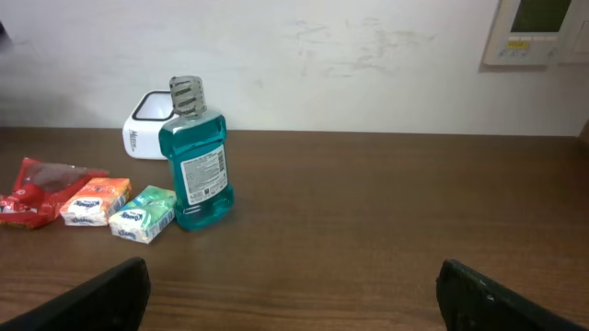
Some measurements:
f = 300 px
1. What forward distance along the gripper's pointing direction separates the fingertips from the orange packet at 101,198?
A) 0.127 meters B) 0.066 meters C) 0.476 meters D) 0.246 meters
D) 0.246 meters
2. Compute the lateral displacement of the red snack packet at 50,182 from the center of the fingertips.
A) left by 0.320 meters B) right by 0.320 meters
A) left by 0.320 meters
3. Where is the orange packet at 101,198 left-right relative to the gripper fingers, and how far?
A) right by 0.239 meters B) left by 0.239 meters
B) left by 0.239 meters
